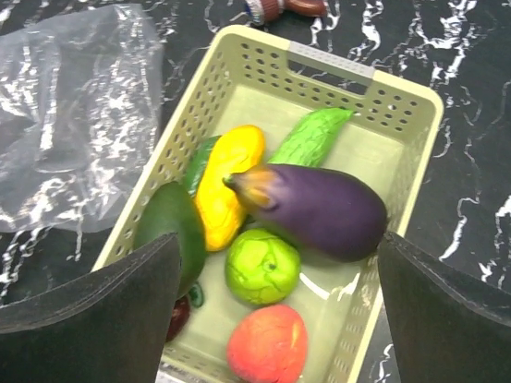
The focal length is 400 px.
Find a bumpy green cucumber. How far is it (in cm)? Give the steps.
Pixel: (308, 142)
Edges: (295, 126), (328, 151)
Apparent size = sqrt((328 - 295)**2 + (151 - 126)**2) = 41 px
True size ~ 3.9 cm
Depth = focal length * true size / apparent size = 400 * 3.9 / 41 = 38.0 cm
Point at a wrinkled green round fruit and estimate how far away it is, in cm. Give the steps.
Pixel: (261, 261)
Edges: (229, 250), (294, 287)
Apparent size = sqrt((294 - 229)**2 + (287 - 250)**2) = 75 px
True size ~ 6.0 cm
Depth = focal length * true size / apparent size = 400 * 6.0 / 75 = 32.0 cm
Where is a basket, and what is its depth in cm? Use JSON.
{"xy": [249, 89], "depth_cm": 43.1}
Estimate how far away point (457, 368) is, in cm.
8.1
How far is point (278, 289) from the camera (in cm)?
31.8
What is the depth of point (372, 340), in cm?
36.2
